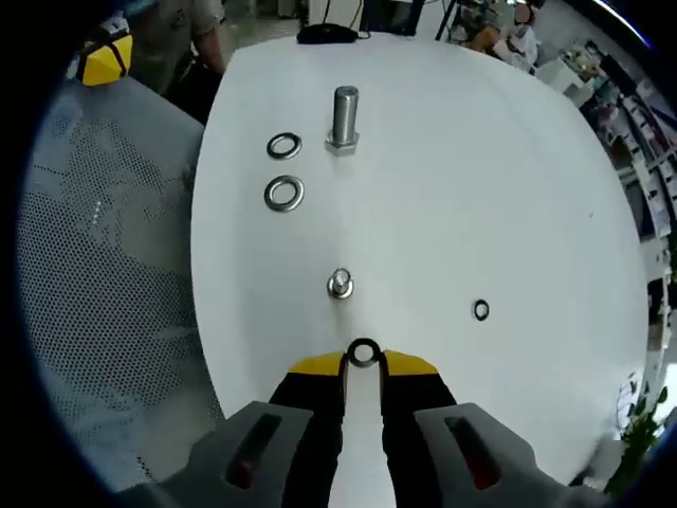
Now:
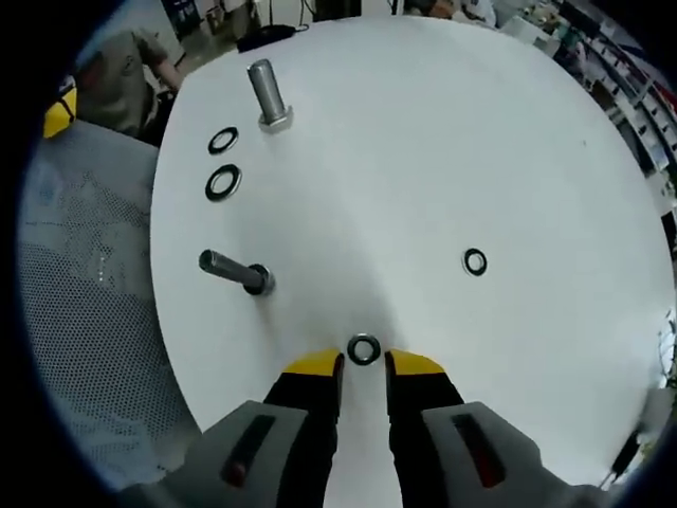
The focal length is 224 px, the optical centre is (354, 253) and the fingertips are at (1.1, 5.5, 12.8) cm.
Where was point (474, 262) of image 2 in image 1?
[480, 309]
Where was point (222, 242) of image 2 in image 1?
[280, 254]
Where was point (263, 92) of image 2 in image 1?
[342, 118]
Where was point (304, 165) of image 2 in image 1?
[364, 199]
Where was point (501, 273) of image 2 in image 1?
[497, 321]
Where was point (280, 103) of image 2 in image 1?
[352, 130]
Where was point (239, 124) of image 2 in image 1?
[303, 134]
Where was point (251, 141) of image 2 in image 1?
[315, 157]
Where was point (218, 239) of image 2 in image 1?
[275, 249]
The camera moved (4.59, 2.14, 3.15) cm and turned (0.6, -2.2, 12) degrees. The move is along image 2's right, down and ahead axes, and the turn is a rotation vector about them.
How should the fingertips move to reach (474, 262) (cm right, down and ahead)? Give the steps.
In image 1: (480, 309)
Lens distortion: too large to triangulate
Depth: about 14.1 cm
Right of the camera: about 8.4 cm
Down from the camera: about 0.6 cm
Offset = (right, down, depth) - fingertips = (8.4, 0.6, 14.1) - (1.1, 5.5, 12.8) = (7.3, -4.9, 1.3) cm
Between the fingers? no
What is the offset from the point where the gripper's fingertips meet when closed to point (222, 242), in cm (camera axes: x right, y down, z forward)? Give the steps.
In image 1: (280, 254)
Lens distortion: too large to triangulate
Depth: about 14.7 cm
Right of the camera: about -9.9 cm
Down from the camera: about -0.8 cm
Offset = (right, down, depth) - fingertips = (-9.9, -0.8, 14.7) - (1.1, 5.5, 12.8) = (-11.0, -6.3, 1.9) cm
Between the fingers? no
